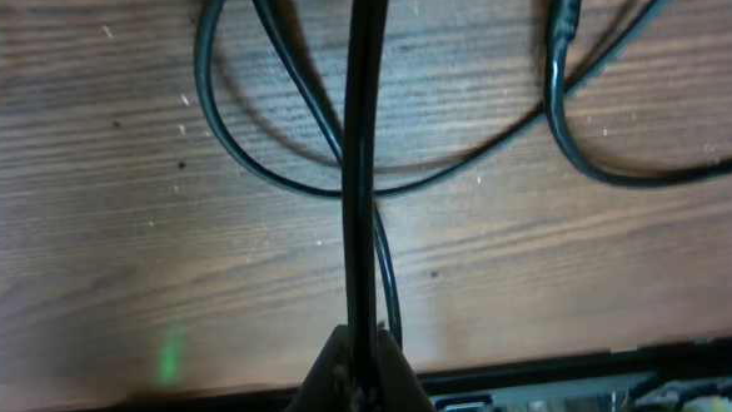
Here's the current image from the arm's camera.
How far is the spot at (576, 77) from me, looking through this camera? [cm] A rough figure will do. Format: JSON
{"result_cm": 11}
Figure out whether the spot at (569, 373) or the spot at (263, 150) is nearer the camera. Format: JSON
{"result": "spot at (263, 150)"}
How far is the spot at (601, 365) from me, looking through this camera? [cm] A rough figure will do. Format: JSON
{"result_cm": 32}
What depth would a depth sensor at the camera report for the spot at (318, 118)? [cm] A rough figure will do. Format: JSON
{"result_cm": 11}
need distance the spot at (576, 77) to the spot at (601, 365)
[cm] A rough figure will do. Format: JSON
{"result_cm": 30}
Depth of the spot at (282, 321) from the viewer? [cm] A rough figure will do. Format: JSON
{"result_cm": 23}
